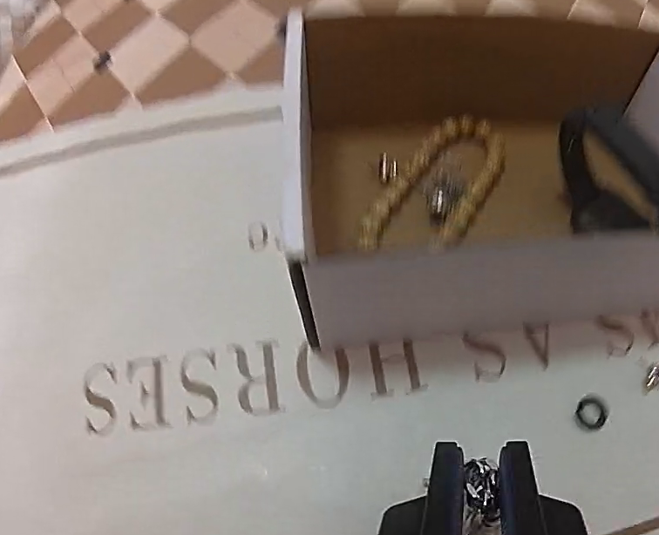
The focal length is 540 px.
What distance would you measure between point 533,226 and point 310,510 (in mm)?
156

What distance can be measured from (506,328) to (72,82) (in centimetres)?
29.8

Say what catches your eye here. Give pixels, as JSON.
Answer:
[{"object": "chunky silver chain", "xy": [481, 486]}]

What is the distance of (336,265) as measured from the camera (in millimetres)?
152

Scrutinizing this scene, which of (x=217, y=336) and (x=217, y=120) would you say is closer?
(x=217, y=336)

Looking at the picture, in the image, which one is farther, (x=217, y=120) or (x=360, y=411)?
(x=217, y=120)

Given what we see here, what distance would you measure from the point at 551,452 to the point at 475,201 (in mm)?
114

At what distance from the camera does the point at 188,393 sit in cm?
20.5

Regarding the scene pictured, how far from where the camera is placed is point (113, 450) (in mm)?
195

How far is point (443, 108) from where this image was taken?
0.833 ft

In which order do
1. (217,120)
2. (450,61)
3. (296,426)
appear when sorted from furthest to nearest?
(217,120)
(450,61)
(296,426)

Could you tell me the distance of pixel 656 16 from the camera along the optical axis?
32.5 cm

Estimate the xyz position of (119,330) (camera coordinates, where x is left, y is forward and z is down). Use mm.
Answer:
(93, 220, 25)

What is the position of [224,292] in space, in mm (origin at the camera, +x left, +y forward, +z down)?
(45, 226, 10)

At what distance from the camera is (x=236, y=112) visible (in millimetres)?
276

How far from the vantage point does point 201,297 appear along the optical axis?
0.225m

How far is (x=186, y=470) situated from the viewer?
0.625ft

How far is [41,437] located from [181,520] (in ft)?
0.245
